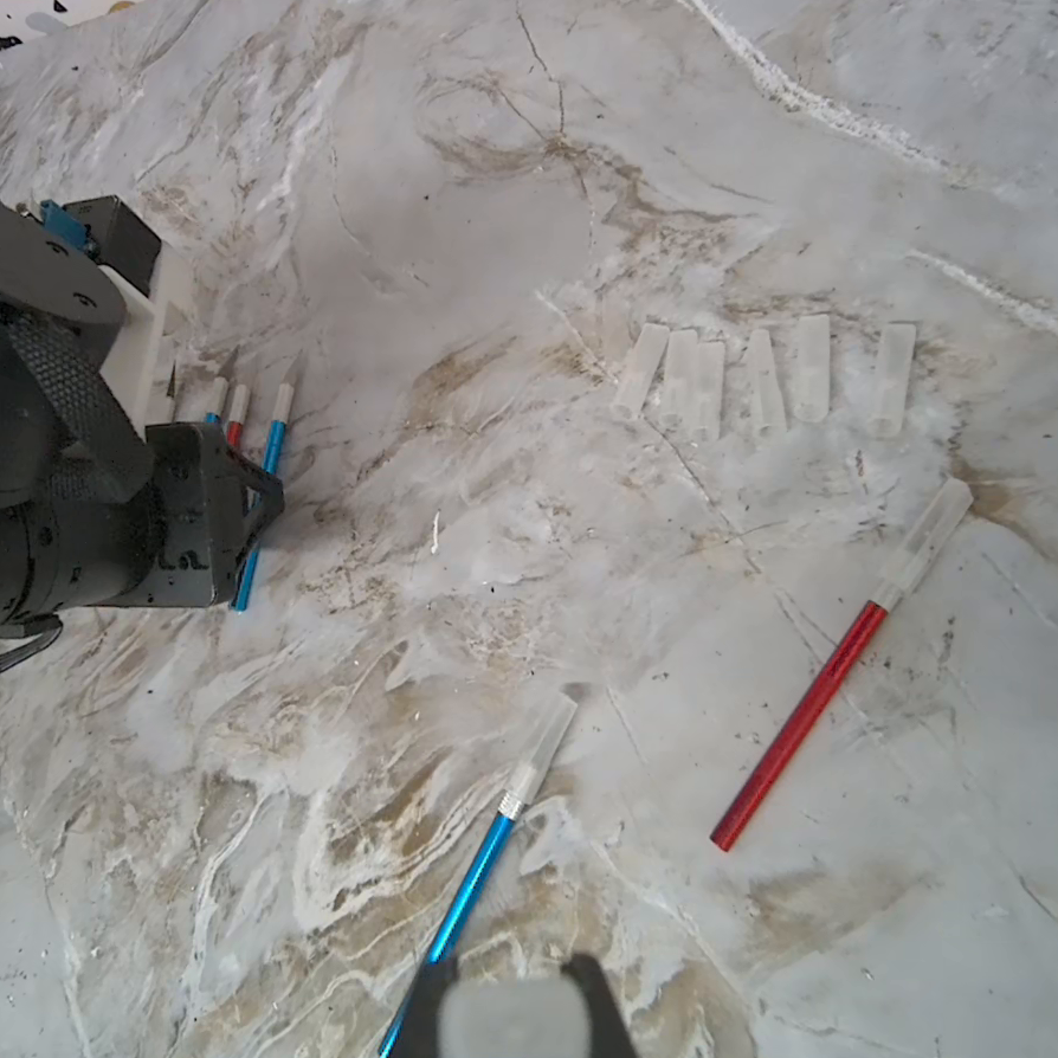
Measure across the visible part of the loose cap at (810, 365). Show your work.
True span ≈ 4.1 cm
Edges: (810, 316), (810, 423)
Span in the image = 423 - 316 = 107 px
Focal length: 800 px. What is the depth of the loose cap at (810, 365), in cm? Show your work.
Distance from the camera = focal length * true span / span in the image = 800 * 4.1 / 107 = 30.7 cm
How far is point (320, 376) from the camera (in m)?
0.42
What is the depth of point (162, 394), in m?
0.47
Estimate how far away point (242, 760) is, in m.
0.37
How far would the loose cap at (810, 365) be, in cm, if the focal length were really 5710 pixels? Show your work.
Distance from the camera = focal length * true span / span in the image = 5710 * 4.1 / 107 = 218.8 cm
